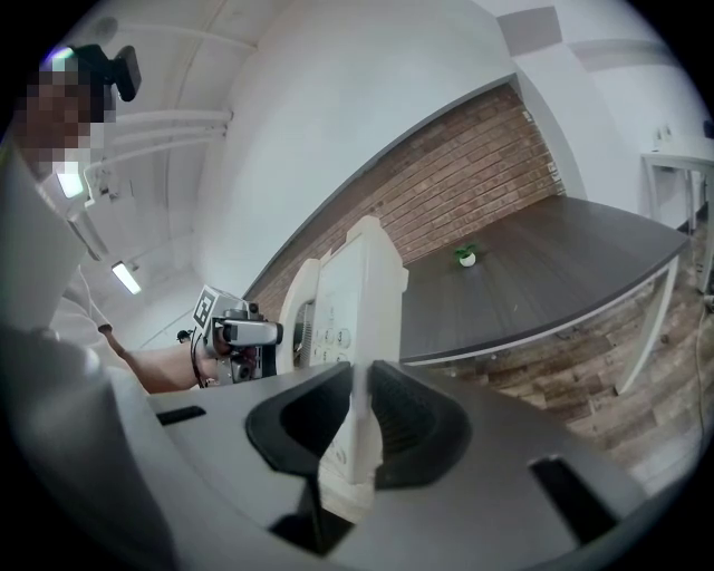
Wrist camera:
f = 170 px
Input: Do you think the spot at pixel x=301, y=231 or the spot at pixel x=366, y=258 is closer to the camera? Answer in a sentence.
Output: It's the spot at pixel x=366, y=258.
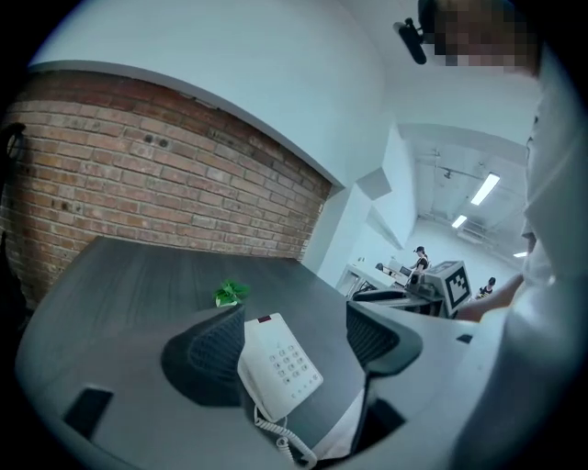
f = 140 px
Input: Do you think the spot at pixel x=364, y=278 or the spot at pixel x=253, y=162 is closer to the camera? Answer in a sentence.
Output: It's the spot at pixel x=253, y=162.
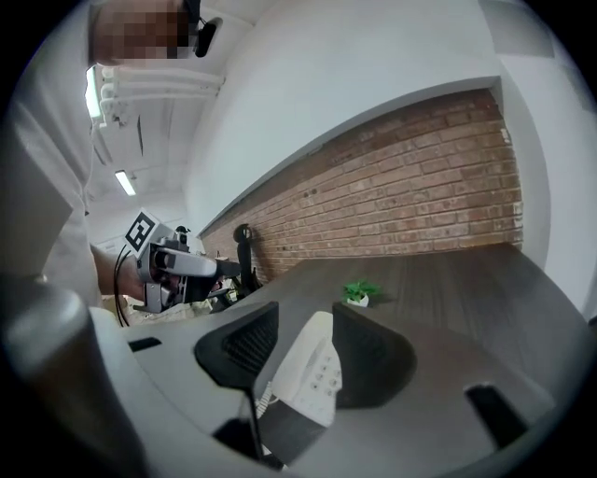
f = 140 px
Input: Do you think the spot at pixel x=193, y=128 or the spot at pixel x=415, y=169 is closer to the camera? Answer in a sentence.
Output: It's the spot at pixel x=415, y=169.
